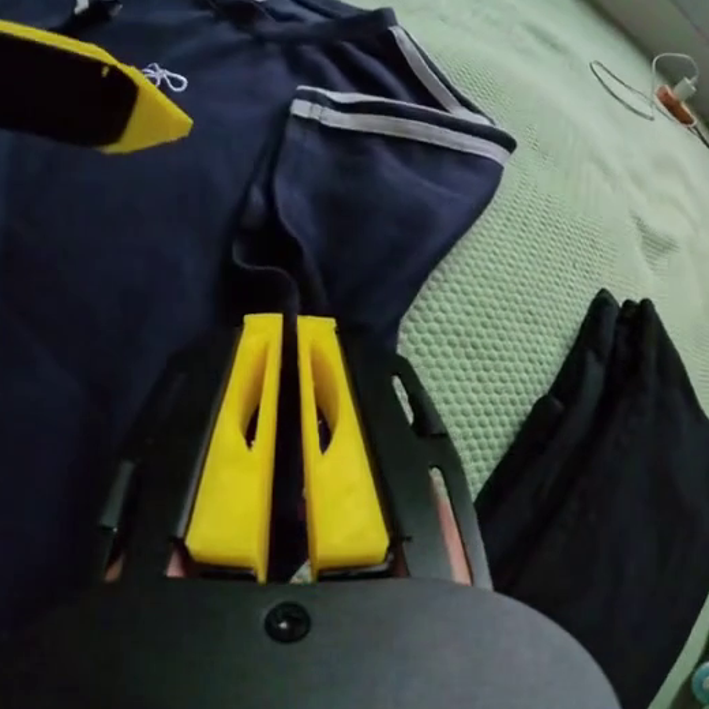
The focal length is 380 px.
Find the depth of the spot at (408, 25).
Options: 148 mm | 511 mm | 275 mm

275 mm

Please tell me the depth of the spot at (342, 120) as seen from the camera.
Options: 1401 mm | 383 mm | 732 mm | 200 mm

200 mm

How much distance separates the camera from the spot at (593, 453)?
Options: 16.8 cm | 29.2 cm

16.8 cm

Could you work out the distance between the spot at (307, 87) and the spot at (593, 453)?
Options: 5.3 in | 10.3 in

10.3 in

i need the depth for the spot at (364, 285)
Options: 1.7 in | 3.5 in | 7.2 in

7.2 in

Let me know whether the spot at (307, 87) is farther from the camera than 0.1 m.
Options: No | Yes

Yes

